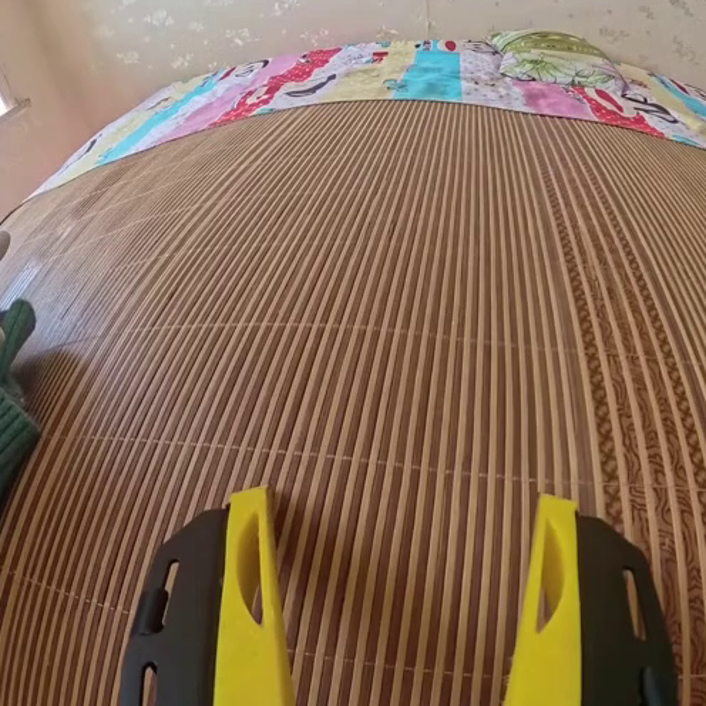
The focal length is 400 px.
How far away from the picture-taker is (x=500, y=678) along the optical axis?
0.380 feet

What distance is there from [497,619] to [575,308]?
218 mm

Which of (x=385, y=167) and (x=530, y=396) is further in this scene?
(x=385, y=167)

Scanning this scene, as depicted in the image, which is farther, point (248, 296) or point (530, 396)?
point (248, 296)

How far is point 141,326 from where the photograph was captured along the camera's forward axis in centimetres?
32.1

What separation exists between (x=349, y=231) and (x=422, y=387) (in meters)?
0.189

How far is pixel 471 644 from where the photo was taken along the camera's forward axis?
0.131m

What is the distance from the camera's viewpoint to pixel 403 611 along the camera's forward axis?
14.6cm

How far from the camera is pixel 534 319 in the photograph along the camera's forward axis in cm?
25.9

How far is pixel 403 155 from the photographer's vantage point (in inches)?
18.90

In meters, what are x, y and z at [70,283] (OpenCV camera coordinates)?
(-0.332, -0.107, 0.432)

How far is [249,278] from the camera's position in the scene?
1.094 feet

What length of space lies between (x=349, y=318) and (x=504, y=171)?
0.296 meters

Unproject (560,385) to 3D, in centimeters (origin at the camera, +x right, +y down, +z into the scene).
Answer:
(12.1, 1.3, 21.9)

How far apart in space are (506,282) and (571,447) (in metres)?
0.142

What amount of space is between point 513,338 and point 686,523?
0.498 ft

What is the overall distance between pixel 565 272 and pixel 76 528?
1.263ft

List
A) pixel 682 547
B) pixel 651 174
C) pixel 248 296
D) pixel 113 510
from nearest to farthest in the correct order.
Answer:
pixel 682 547
pixel 113 510
pixel 248 296
pixel 651 174

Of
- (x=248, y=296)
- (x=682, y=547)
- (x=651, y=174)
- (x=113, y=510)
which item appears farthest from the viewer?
(x=651, y=174)

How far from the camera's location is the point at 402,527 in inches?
6.84

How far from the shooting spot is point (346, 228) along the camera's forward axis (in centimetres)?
36.6

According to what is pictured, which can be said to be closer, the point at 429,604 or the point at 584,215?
the point at 429,604

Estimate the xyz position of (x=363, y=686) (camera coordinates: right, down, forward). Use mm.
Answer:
(1, 134, 125)
